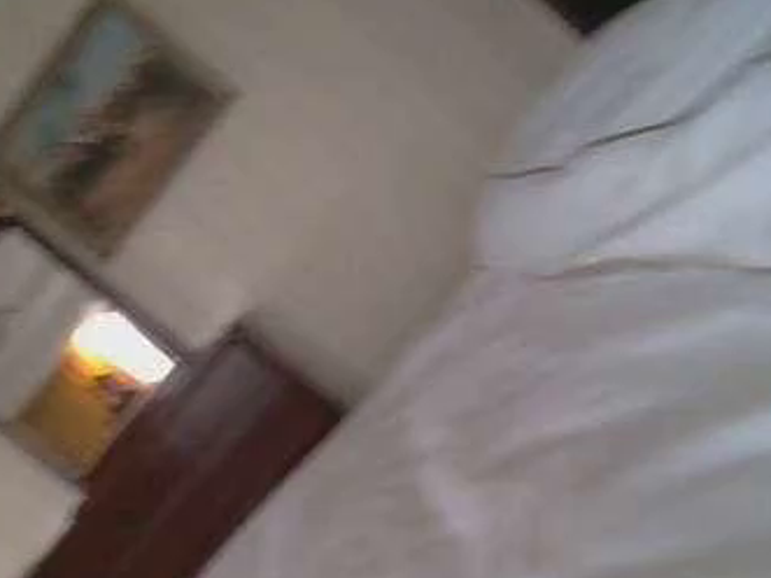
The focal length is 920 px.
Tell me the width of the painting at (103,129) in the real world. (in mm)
783 mm
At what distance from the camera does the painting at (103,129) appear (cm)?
338.8 cm
